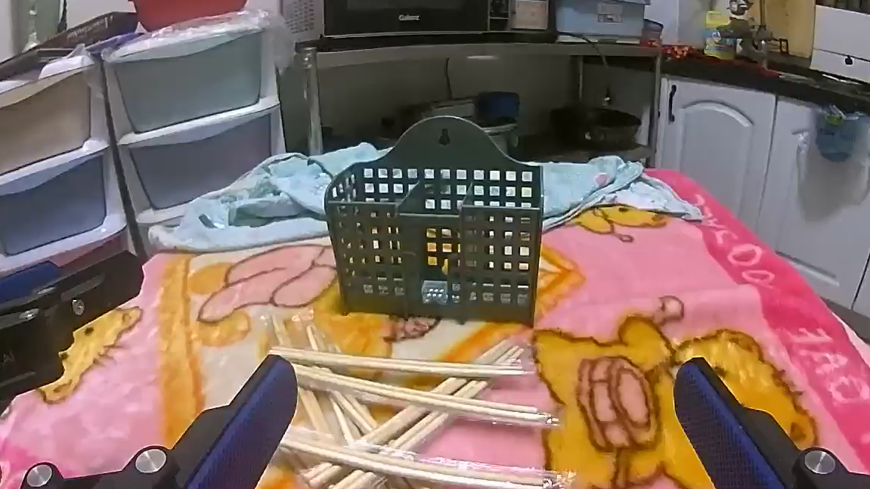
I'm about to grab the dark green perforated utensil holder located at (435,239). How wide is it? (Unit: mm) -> Approximately 175mm
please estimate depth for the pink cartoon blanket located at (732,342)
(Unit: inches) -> Approximately 13.9in
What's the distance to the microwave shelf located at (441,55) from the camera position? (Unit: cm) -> Approximately 94.5cm
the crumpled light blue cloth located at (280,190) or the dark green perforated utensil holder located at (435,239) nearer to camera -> The dark green perforated utensil holder
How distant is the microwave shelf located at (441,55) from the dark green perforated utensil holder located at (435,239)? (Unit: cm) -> Approximately 69.6cm
